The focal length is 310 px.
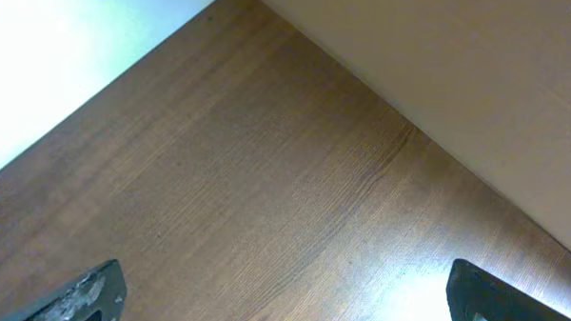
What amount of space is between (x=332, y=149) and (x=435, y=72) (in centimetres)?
17.9

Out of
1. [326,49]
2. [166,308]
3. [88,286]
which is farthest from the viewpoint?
[326,49]

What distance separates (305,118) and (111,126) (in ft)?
0.99

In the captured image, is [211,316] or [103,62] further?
[103,62]

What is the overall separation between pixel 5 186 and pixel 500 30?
0.65 meters

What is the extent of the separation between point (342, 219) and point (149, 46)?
0.42 metres

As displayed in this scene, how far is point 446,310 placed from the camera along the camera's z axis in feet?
0.28

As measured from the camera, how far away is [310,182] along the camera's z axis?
18.52 inches

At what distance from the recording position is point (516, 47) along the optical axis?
308 millimetres

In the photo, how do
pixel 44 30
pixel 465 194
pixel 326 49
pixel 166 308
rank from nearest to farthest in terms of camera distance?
1. pixel 44 30
2. pixel 166 308
3. pixel 465 194
4. pixel 326 49

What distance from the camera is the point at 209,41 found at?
0.53 meters

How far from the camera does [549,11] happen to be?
268 millimetres

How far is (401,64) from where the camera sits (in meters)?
0.44

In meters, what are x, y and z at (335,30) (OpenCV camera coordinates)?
(0.079, -0.204, 0.486)

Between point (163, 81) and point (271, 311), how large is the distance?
0.39m

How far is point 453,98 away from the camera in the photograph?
0.41 metres

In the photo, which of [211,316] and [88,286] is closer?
[88,286]

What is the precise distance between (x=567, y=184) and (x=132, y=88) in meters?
0.63

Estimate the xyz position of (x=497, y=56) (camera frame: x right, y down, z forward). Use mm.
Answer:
(229, -112, 328)

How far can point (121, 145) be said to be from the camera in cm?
46.9

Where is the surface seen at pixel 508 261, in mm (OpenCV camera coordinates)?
(335, 151, 454)

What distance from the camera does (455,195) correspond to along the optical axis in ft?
1.57
